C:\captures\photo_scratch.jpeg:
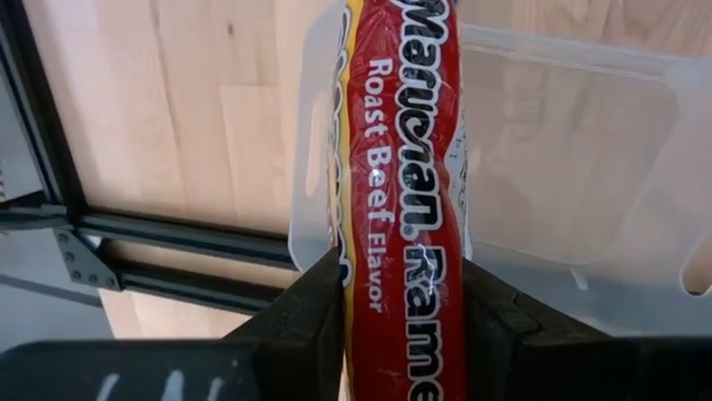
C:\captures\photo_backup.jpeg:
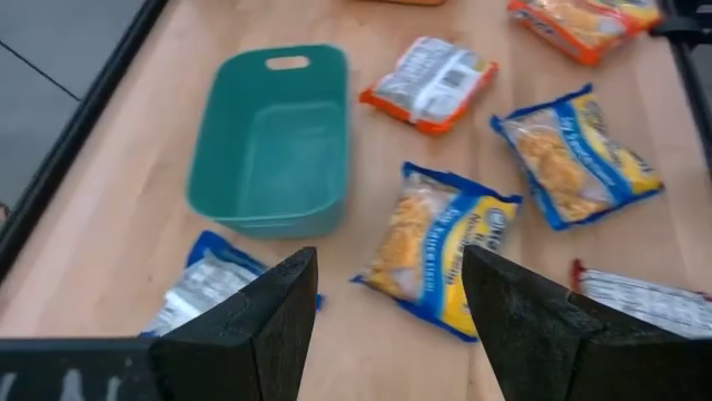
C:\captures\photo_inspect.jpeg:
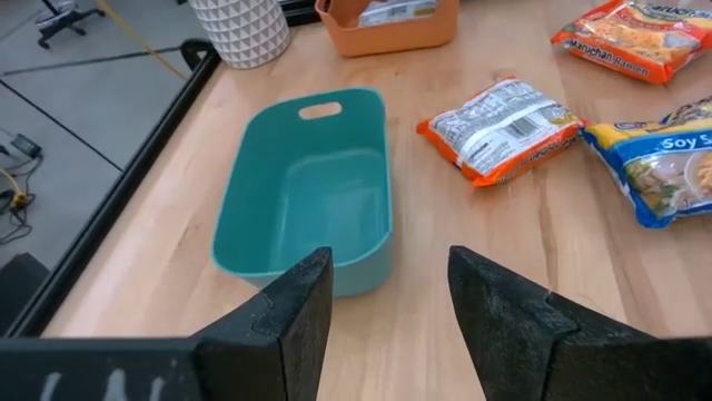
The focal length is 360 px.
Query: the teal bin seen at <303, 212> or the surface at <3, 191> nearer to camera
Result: Should be the teal bin seen at <303, 212>.
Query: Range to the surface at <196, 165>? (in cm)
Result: It's about 49.0 centimeters away.
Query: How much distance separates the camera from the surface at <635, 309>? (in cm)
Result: Approximately 25.8 centimeters.
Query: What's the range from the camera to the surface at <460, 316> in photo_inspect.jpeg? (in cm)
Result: It's about 9.7 centimeters away.
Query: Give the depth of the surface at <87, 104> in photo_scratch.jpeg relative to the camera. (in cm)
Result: Maybe 28.9 centimeters.
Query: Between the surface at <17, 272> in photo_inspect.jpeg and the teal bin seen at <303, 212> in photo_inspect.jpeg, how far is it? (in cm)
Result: Estimated: 208.8 centimeters.
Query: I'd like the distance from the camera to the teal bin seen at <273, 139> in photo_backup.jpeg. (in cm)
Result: The teal bin seen at <273, 139> in photo_backup.jpeg sits about 43.7 centimeters away.
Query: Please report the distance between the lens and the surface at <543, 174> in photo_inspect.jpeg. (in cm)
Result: The camera is 34.8 centimeters from the surface at <543, 174> in photo_inspect.jpeg.
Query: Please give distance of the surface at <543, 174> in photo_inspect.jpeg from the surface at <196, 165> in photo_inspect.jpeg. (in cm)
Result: That's roughly 42.6 centimeters.
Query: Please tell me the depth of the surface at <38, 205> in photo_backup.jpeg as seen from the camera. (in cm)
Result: Maybe 42.5 centimeters.
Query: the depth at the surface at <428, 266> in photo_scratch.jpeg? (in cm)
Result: The depth is 7.5 centimeters.
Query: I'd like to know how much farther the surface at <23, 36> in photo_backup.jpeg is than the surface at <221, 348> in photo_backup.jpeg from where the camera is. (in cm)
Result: It's 211.7 centimeters farther away.
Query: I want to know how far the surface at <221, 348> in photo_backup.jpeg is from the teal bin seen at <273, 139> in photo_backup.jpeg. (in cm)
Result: ~40.9 centimeters
